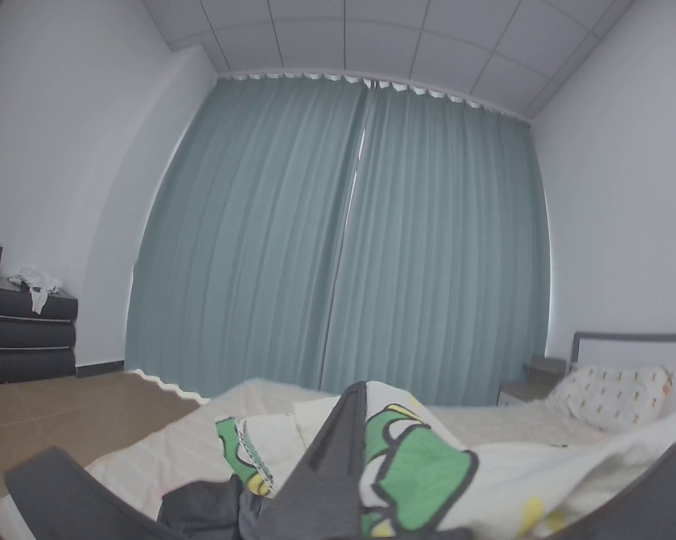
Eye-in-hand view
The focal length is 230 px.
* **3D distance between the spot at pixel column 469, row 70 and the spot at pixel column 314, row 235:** 1.97 m.
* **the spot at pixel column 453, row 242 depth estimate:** 1.44 m.
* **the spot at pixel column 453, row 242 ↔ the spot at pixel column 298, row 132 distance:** 1.47 m.
